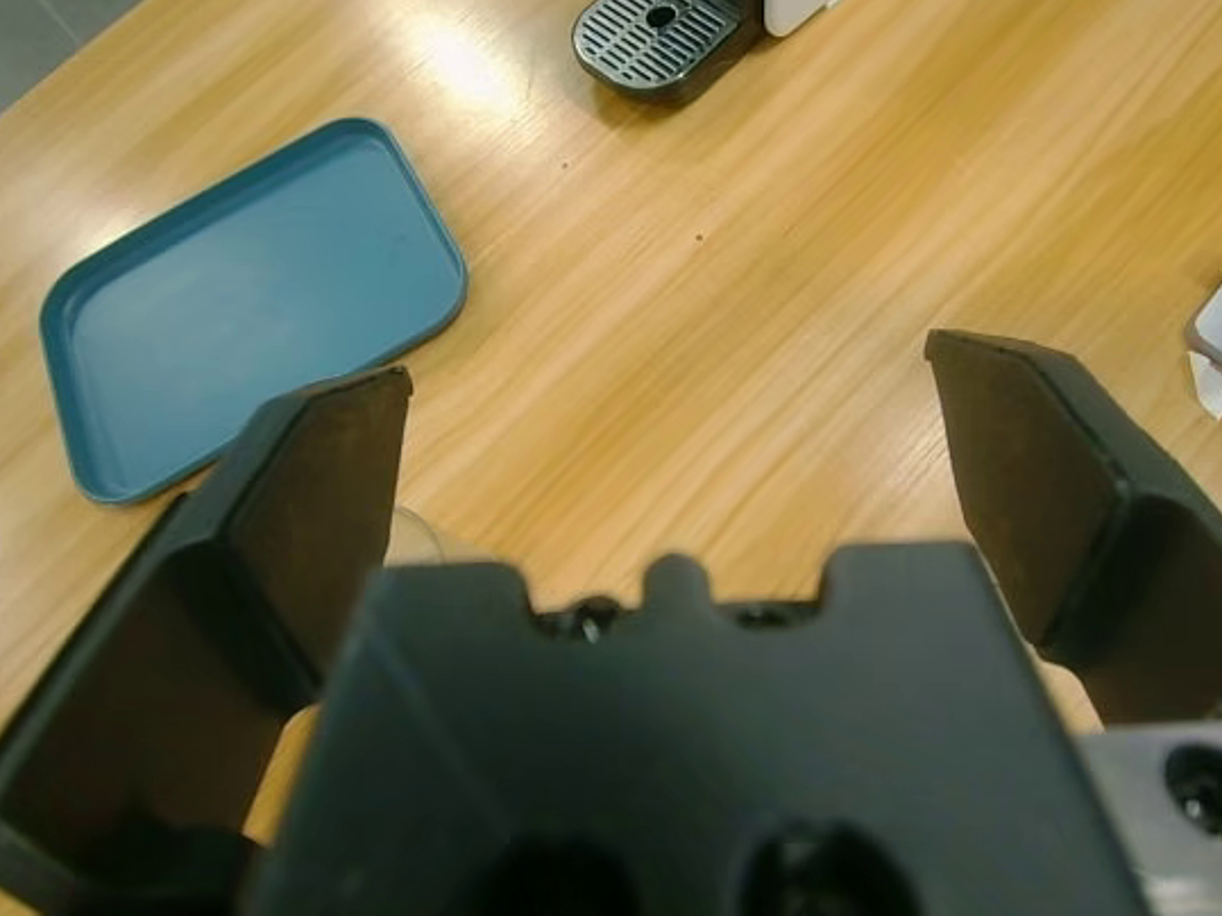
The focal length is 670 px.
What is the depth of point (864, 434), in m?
0.328
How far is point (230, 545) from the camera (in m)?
0.074
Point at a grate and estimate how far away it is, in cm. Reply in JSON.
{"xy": [647, 32], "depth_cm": 39.3}
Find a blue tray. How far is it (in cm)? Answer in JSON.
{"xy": [316, 264], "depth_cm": 40.1}
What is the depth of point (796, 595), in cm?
30.7
